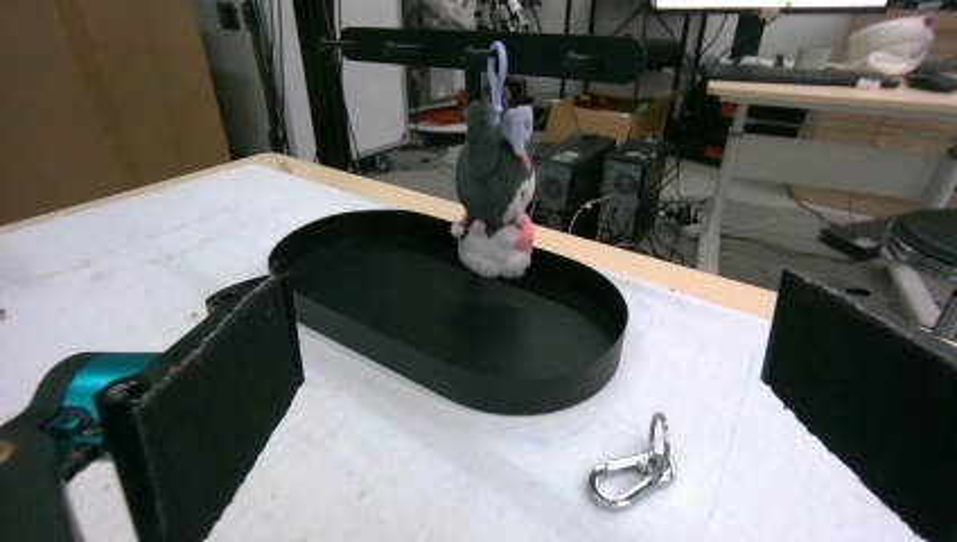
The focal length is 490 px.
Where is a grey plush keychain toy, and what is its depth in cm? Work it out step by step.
Location: (493, 231)
Endpoints: (459, 159), (529, 159)
Size in pixels = 529 - 459 = 70 px
Actual size ≈ 4.8 cm
Depth = focal length * actual size / size in pixels = 490 * 4.8 / 70 = 33.6 cm
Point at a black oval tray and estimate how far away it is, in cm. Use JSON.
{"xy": [506, 344], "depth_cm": 34.7}
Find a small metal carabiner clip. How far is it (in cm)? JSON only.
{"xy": [653, 464], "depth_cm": 25.5}
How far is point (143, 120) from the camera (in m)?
1.790
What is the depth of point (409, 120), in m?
3.107
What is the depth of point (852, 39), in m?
1.460
